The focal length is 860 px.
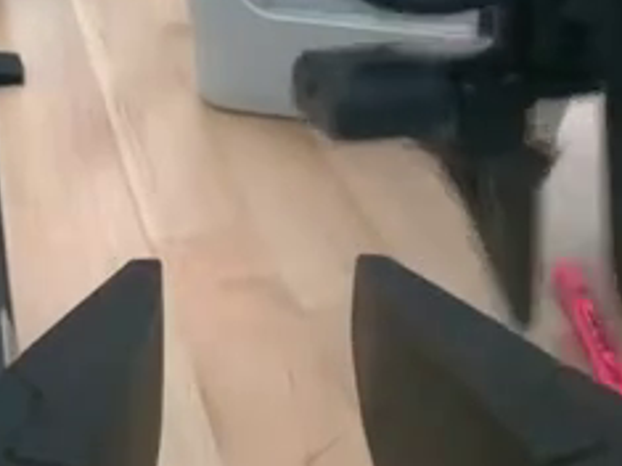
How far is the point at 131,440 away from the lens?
72 mm

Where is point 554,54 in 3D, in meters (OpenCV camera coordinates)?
(0.071, -0.053, 0.262)

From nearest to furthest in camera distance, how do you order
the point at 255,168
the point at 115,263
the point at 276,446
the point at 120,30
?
the point at 276,446 → the point at 115,263 → the point at 255,168 → the point at 120,30

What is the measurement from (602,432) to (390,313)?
28 millimetres

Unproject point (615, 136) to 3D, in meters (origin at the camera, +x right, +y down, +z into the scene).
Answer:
(0.098, -0.033, 0.297)

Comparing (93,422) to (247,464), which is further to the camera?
(247,464)

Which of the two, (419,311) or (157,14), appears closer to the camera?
(419,311)

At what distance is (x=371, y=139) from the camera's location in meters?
0.255

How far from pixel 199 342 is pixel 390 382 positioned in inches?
8.61

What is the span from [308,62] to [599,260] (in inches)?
6.18

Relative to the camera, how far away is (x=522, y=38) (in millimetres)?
264

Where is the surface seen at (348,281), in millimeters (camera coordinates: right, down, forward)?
(13, 18, 338)

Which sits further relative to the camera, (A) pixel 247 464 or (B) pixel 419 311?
(A) pixel 247 464

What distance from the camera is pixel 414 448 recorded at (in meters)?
0.089

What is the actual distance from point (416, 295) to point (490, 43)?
0.649 feet

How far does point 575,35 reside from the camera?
0.845 feet

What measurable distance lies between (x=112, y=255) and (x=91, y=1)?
0.821ft

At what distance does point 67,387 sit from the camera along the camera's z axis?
0.068 m

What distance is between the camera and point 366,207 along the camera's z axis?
0.375 meters

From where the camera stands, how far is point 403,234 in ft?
1.195

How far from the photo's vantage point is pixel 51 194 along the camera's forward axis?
36.6cm

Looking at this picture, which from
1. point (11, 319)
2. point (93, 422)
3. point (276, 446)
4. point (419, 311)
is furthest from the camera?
point (11, 319)
